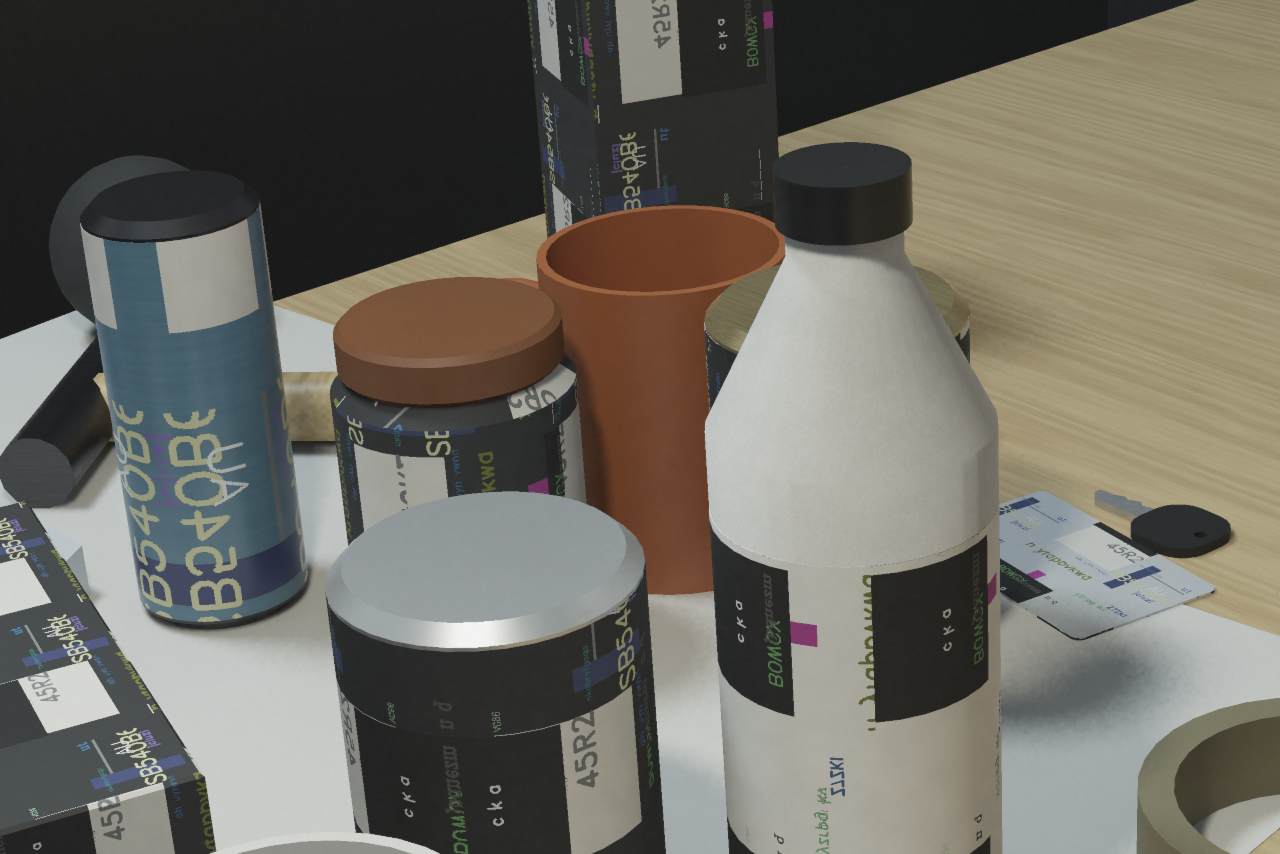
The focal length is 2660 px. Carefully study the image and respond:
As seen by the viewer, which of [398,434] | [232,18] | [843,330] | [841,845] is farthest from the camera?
[232,18]

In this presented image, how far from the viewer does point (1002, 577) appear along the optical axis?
81.9cm

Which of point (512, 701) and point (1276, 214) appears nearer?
point (512, 701)

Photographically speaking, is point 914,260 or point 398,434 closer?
point 398,434

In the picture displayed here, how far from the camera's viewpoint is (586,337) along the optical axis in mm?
797

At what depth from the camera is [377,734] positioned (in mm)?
602

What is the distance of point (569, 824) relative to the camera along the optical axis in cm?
60.5

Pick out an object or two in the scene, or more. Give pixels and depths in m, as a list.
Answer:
- key (1169, 526): 0.838 m
- can (196, 396): 0.786 m

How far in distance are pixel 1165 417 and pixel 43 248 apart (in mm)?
625

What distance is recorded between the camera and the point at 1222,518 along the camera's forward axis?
84.0 centimetres

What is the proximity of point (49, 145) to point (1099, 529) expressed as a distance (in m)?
0.65

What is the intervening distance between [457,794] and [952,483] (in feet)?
0.43

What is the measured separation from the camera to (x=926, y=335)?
1.888ft

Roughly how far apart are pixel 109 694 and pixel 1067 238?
1.946 feet

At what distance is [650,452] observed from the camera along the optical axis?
804 mm

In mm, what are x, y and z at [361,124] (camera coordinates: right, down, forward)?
(-148, -161, 1414)

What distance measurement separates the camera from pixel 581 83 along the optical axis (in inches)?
36.99

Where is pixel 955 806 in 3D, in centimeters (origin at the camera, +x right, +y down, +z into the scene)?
(7.2, 8.7, 60.8)
